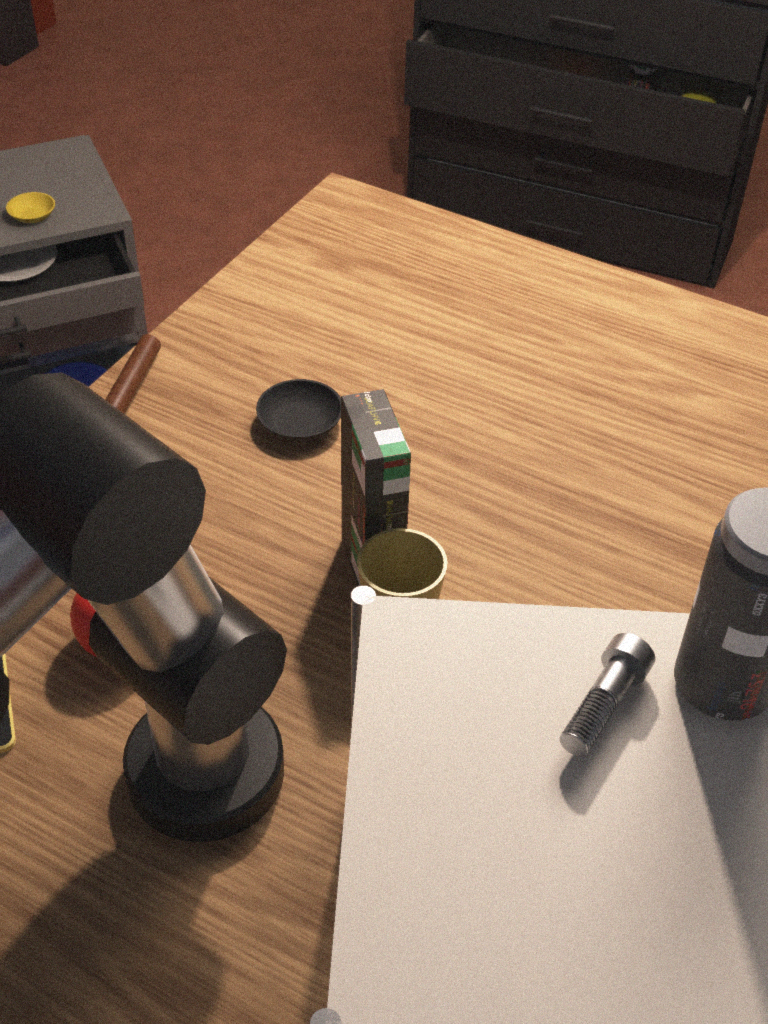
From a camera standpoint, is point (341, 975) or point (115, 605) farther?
point (115, 605)

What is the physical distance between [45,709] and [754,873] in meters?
0.63

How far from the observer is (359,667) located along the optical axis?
0.84 meters

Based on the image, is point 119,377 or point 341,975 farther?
point 119,377

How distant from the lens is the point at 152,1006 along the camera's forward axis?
0.94 metres

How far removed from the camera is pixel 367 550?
112.7cm

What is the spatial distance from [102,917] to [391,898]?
1.149 feet

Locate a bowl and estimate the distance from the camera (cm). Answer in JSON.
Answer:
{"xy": [299, 409], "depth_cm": 139.2}

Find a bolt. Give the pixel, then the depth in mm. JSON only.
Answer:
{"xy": [608, 690], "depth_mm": 806}

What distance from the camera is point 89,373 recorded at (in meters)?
2.40

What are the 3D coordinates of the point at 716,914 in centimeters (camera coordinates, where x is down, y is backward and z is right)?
(22.7, -73.1, 18.7)

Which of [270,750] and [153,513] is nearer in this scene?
[153,513]

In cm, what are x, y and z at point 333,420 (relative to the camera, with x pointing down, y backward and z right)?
(-9.7, -137.0, -5.3)

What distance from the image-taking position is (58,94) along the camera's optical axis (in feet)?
10.98

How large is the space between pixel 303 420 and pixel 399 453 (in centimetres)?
31.6

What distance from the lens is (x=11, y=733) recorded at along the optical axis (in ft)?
3.59

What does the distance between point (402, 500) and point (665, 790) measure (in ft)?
1.35

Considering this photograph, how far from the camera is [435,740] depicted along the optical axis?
2.649 feet

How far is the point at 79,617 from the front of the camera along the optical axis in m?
1.12
